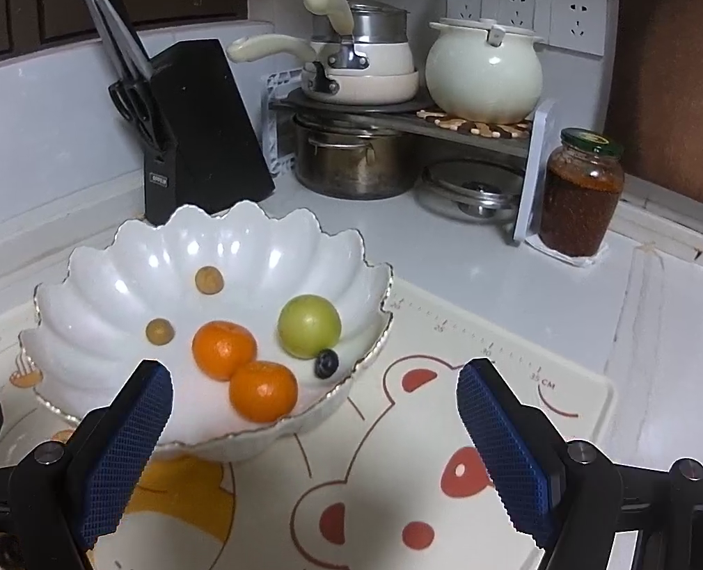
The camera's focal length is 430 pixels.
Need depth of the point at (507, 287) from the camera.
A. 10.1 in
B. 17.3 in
B

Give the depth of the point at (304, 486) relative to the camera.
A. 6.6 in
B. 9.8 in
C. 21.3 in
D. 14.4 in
B

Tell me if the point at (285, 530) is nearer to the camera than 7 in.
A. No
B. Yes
A

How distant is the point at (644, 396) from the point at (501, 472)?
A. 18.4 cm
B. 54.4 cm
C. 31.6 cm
C

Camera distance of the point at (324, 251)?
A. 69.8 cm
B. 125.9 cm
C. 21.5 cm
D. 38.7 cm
D

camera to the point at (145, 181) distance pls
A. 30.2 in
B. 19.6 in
B

